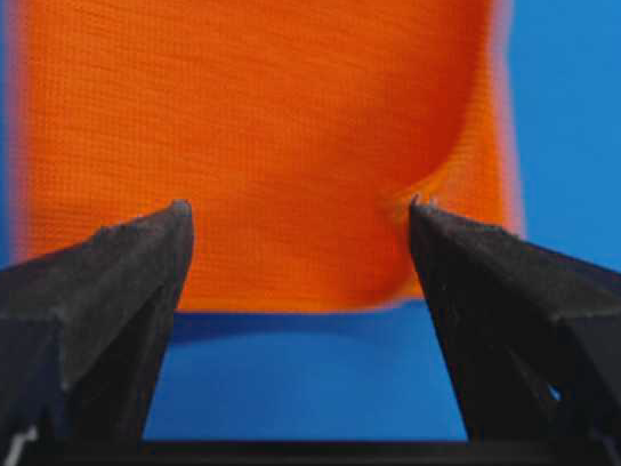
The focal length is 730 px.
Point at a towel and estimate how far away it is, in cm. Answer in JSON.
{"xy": [248, 95], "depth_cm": 21.3}
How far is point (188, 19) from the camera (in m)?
0.21
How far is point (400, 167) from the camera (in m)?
0.21
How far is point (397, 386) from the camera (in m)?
0.21
